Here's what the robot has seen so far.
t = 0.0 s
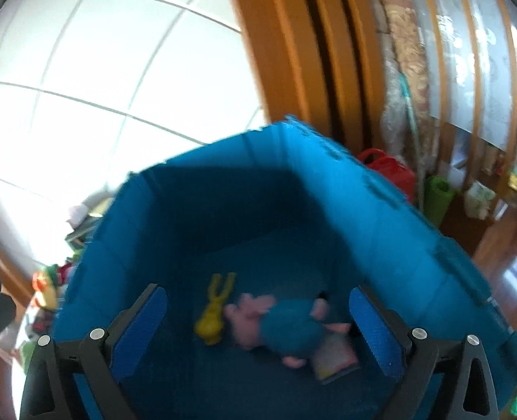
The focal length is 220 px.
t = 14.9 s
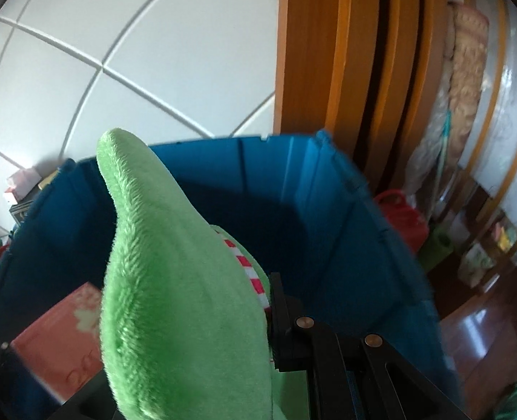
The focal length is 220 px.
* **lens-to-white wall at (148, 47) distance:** 0.380 metres
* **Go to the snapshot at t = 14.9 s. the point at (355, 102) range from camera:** 0.448 metres
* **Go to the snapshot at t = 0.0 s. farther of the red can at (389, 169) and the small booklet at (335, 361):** the red can
